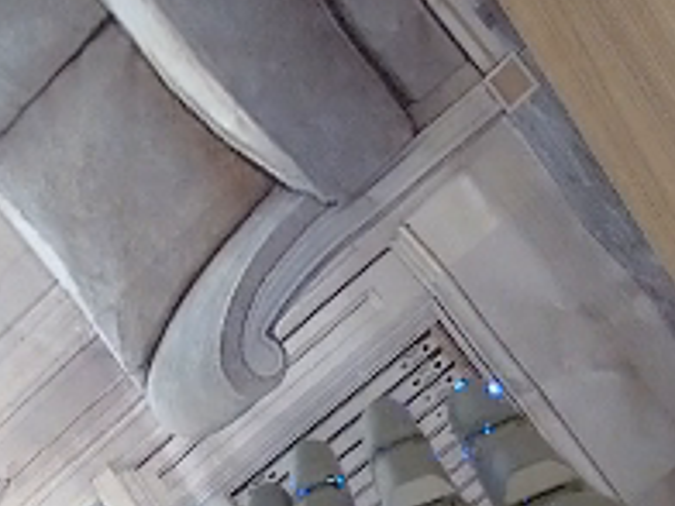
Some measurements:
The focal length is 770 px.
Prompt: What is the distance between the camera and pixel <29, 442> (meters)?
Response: 0.553 meters

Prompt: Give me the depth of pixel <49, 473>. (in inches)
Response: 21.5 inches

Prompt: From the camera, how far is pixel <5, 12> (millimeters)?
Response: 577 millimeters

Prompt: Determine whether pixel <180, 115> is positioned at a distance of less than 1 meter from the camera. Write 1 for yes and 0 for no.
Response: 1

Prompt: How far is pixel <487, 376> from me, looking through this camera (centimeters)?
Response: 54.7 centimeters

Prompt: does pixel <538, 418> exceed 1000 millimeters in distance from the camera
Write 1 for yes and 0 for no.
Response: 0

